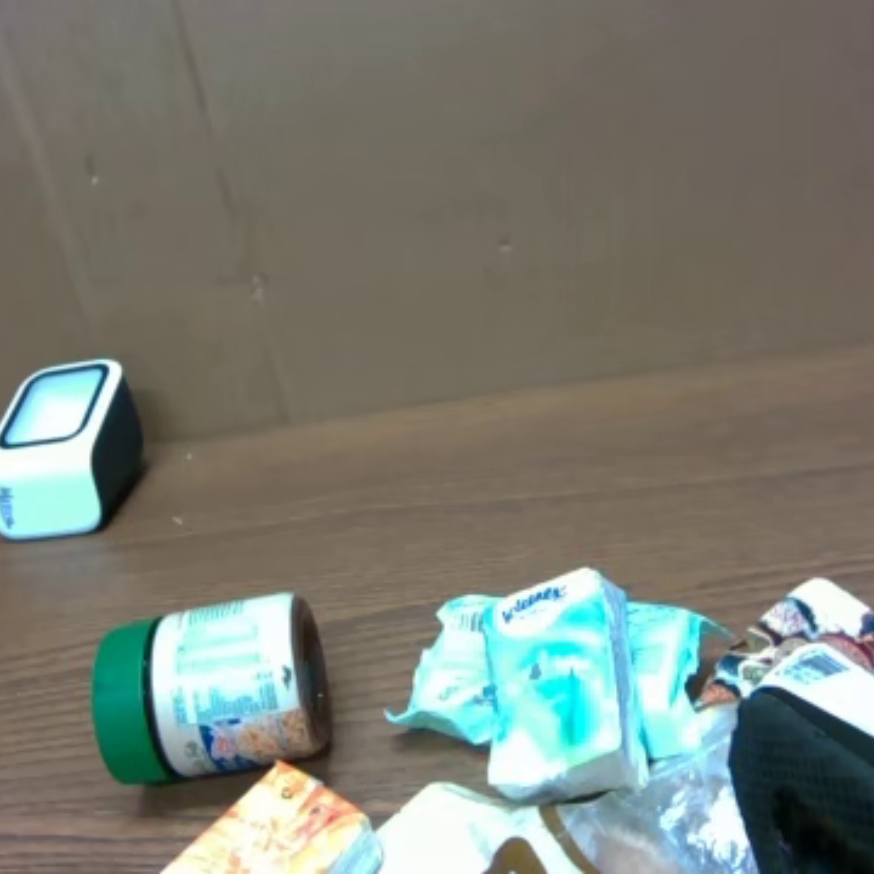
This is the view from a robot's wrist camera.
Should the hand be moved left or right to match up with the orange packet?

The answer is left.

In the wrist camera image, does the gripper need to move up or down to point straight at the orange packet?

The answer is down.

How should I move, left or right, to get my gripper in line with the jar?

Hmm, left.

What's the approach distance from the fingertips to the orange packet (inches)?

Approximately 4.7 inches.

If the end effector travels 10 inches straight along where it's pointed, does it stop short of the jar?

No.

